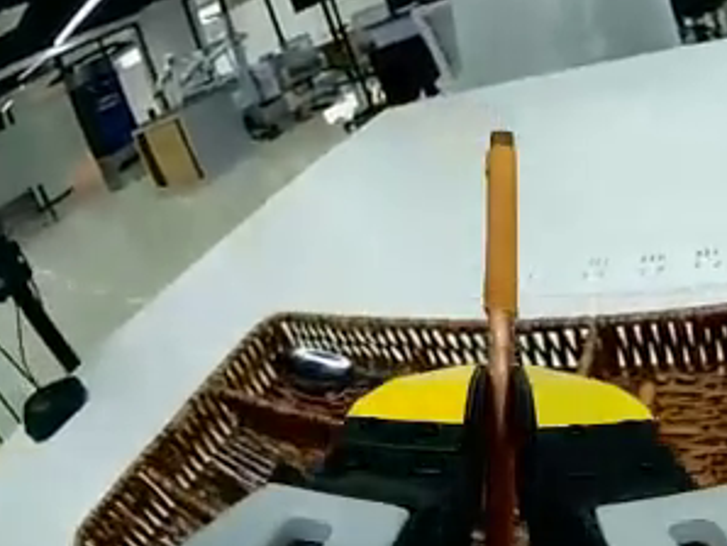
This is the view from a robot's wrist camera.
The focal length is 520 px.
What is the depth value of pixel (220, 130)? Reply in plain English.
Along the camera's viewing axis, pixel (220, 130) is 463.2 cm out.
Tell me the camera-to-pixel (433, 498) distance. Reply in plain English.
Pixel (433, 498) lies at roughly 7.7 cm from the camera.
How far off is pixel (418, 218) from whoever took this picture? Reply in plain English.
Pixel (418, 218) has a depth from the camera of 57.7 cm.
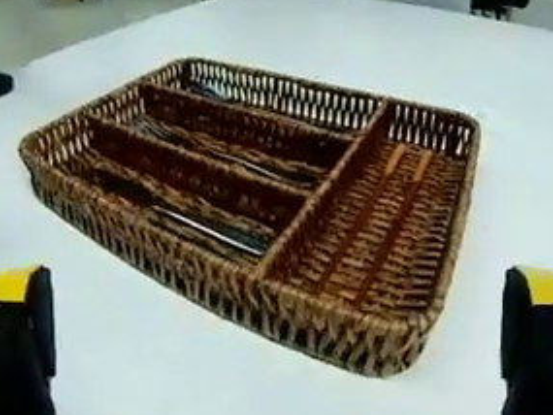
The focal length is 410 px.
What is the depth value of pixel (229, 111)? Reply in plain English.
Along the camera's viewing axis, pixel (229, 111) is 38.9 cm out.
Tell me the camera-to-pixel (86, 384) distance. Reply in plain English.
Pixel (86, 384) lies at roughly 21.0 cm from the camera.
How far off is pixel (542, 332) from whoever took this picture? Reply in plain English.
Pixel (542, 332) has a depth from the camera of 7.8 cm.
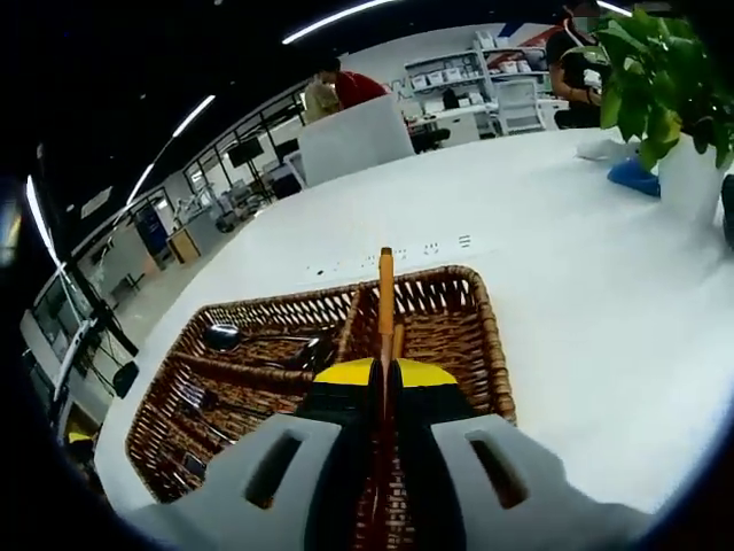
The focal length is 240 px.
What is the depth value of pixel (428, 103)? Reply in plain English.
Along the camera's viewing axis, pixel (428, 103) is 366.3 cm out.
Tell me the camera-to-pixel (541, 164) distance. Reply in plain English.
Pixel (541, 164) lies at roughly 43.5 cm from the camera.
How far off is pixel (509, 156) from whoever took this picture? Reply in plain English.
Pixel (509, 156) has a depth from the camera of 52.9 cm.
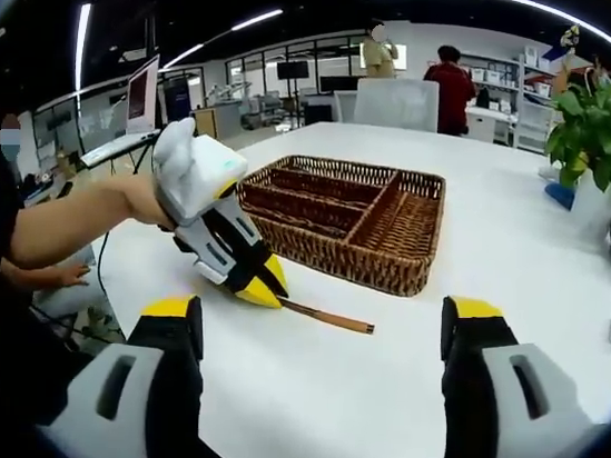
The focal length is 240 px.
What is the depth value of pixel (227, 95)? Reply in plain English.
Along the camera's viewing axis, pixel (227, 95) is 475.2 cm out.
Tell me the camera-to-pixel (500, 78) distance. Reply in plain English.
Pixel (500, 78) lies at roughly 248.2 cm from the camera.
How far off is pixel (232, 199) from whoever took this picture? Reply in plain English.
Pixel (232, 199) has a depth from the camera of 23.6 cm.
